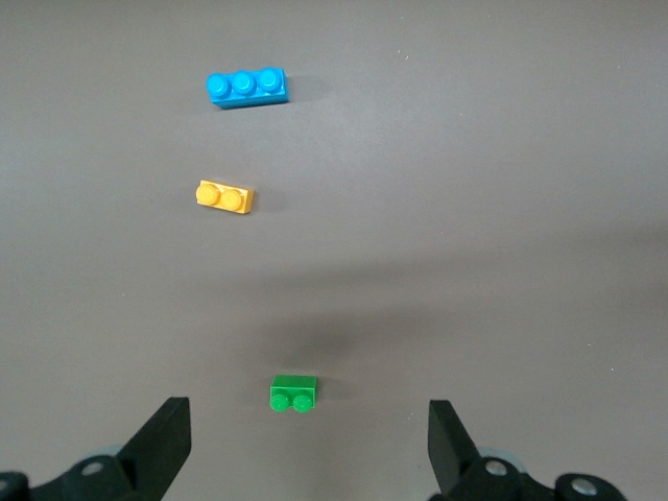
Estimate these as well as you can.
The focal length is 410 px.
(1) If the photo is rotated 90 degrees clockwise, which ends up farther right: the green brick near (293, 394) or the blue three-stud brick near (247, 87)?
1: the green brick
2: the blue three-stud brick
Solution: 2
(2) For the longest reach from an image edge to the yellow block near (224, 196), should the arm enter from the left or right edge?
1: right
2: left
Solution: 1
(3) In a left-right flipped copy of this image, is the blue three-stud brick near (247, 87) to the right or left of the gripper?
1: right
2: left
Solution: 1
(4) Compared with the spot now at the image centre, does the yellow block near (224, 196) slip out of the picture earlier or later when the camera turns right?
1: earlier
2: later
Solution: 1
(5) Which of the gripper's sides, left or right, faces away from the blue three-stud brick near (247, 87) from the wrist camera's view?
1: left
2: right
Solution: 2
